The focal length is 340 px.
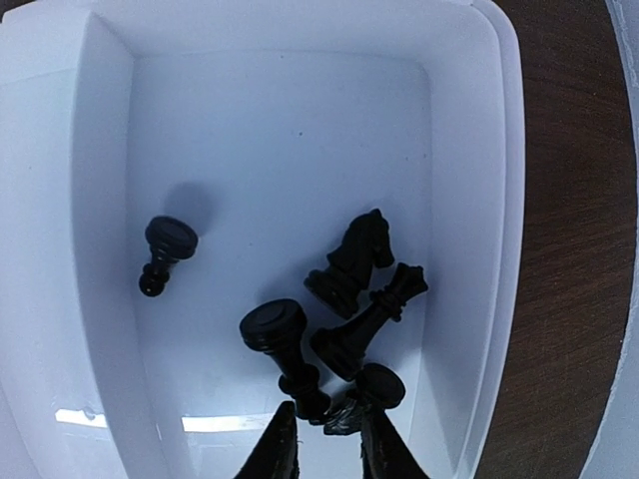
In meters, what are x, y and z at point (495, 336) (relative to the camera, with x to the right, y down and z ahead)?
(0.044, 0.025, 0.076)

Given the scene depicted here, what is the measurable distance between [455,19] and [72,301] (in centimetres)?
14.6

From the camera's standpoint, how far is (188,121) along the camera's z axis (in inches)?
3.70

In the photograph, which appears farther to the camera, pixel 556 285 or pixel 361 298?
pixel 556 285

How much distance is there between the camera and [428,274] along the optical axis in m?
0.110

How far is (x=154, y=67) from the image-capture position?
0.294 feet

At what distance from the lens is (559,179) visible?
0.394 feet

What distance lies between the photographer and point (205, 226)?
0.099 m

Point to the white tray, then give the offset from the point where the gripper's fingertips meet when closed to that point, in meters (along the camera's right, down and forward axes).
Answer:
(100, 151), offset (-0.063, -0.078, -0.015)

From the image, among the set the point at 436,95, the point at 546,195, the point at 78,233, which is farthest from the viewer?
the point at 546,195

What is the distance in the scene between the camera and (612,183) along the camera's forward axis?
0.127m

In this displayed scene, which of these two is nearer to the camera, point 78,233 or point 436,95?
point 78,233

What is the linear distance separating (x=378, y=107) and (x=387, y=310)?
64 millimetres

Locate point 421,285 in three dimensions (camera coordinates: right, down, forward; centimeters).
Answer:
(3.0, 1.5, 10.2)

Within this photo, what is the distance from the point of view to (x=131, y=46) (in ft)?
0.259

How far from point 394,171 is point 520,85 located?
4.8 cm

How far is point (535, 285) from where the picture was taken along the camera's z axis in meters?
0.124

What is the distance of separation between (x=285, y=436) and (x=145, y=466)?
63 mm
